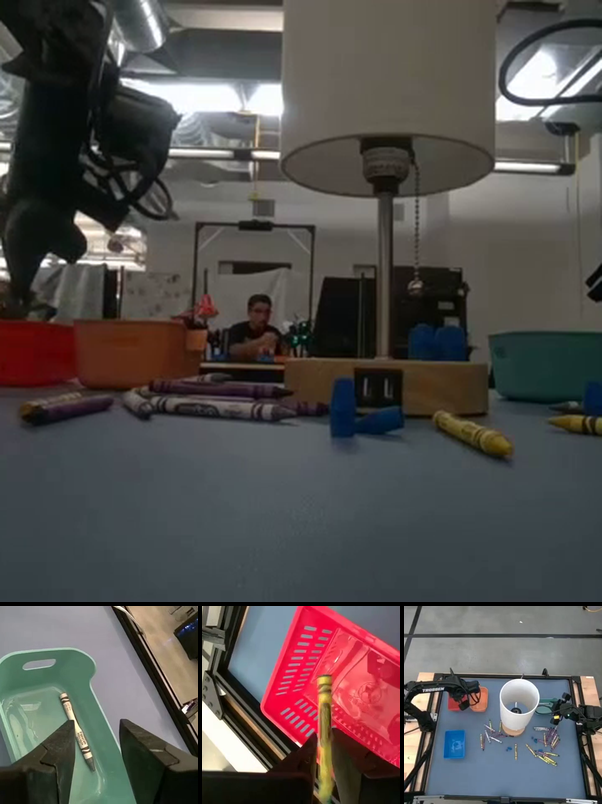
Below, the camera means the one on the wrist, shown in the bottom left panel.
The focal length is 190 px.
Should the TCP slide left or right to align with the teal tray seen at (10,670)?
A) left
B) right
A)
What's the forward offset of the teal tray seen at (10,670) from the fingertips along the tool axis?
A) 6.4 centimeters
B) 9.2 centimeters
A)
